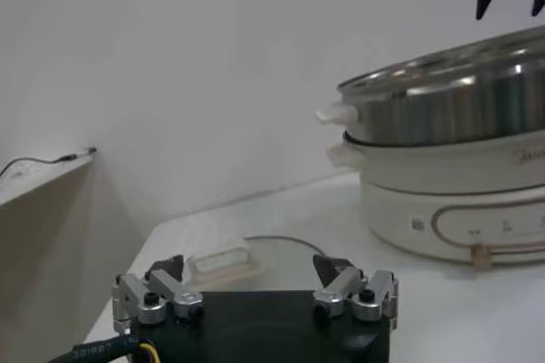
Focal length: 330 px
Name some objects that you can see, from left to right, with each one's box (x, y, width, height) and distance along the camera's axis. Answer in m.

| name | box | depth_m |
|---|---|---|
| white plastic power connector | [315, 102, 43, 24] | 0.415 |
| stainless steel steamer pot | [317, 27, 228, 120] | 0.286 |
| white electric cooker | [317, 27, 228, 240] | 0.316 |

